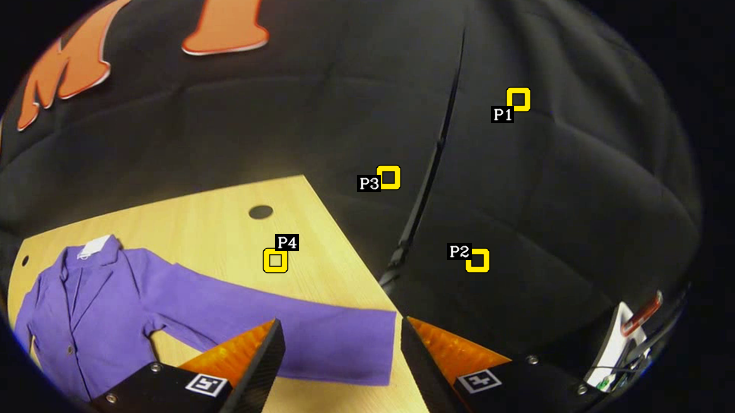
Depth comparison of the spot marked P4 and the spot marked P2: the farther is the spot marked P2.
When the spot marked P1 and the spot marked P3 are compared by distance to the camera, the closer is the spot marked P1.
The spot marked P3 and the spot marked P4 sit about 41 centimeters from each other.
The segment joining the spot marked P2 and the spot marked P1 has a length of 49 centimeters.
